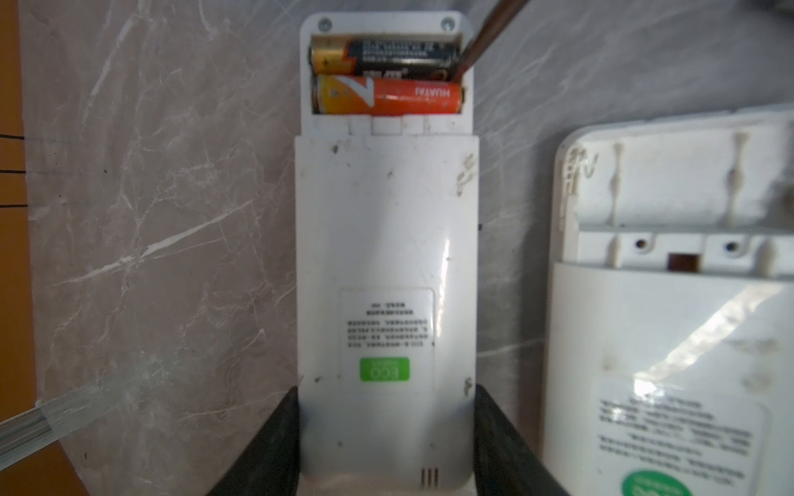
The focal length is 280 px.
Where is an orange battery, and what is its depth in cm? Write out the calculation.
Location: (343, 94)
Edge pixels: (314, 93), (461, 100)
Apparent span = sqrt((461 - 314)**2 + (100 - 93)**2) = 147 px
Physical span ~ 4.3 cm
Depth = focal length * physical span / apparent span = 280 * 4.3 / 147 = 8.2 cm
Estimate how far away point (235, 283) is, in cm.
16.7
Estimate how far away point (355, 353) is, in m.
0.08
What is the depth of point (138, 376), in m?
0.25
